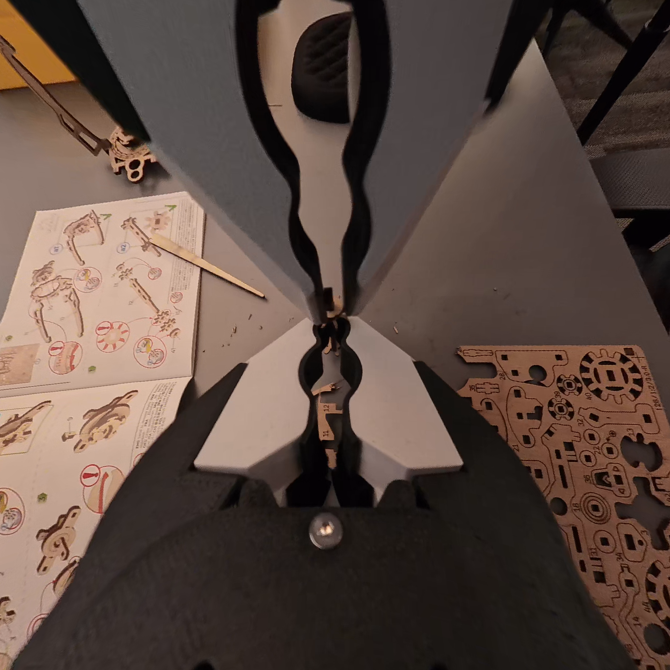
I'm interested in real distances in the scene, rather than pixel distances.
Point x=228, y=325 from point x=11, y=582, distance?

Approximately 16.2 cm.

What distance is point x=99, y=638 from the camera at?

Approximately 3.9 cm.

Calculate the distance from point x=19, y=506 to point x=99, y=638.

Approximately 17.2 cm.

